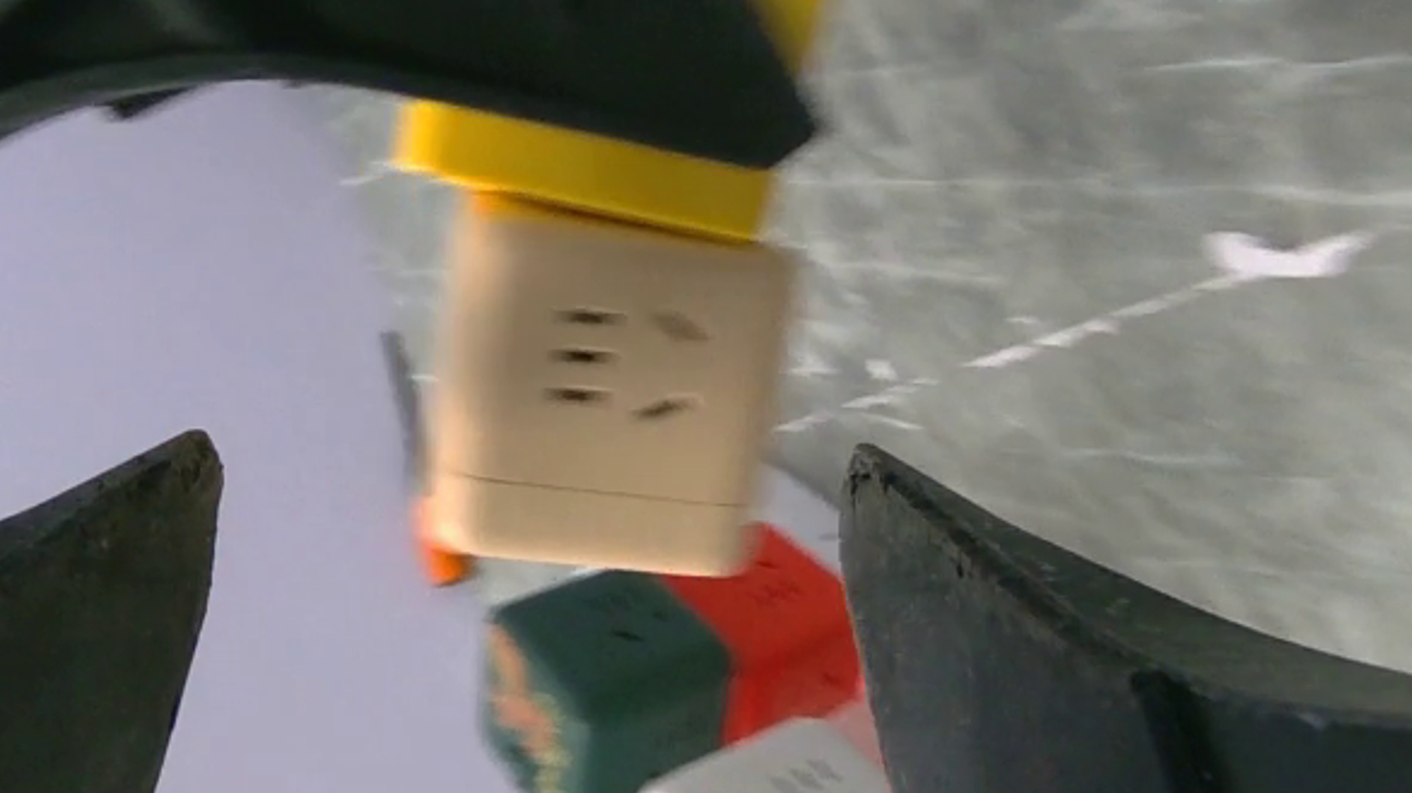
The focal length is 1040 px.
Direction in the image for moving the dark green plug cube located at (608, 666) to the socket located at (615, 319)? Answer up or down.

Up.

depth check: moving the socket to the dark green plug cube located at (608, 666), does it go closer to the camera or farther from it?

Farther.

Is the socket skinnier than 2 cm?

No.

